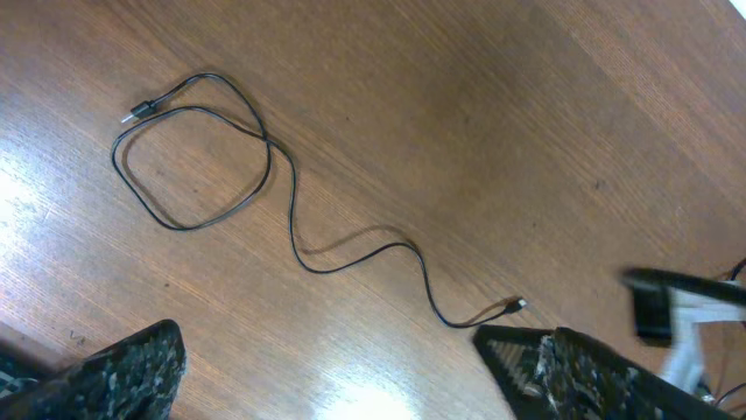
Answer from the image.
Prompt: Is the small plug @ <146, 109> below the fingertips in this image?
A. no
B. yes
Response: A

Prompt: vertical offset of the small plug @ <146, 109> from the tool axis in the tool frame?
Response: up: 0.4 centimetres

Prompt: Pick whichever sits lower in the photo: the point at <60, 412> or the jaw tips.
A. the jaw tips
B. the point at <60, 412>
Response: B

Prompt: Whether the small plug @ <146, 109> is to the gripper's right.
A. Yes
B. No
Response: B

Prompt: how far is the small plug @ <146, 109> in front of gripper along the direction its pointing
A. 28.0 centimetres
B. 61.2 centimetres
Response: A

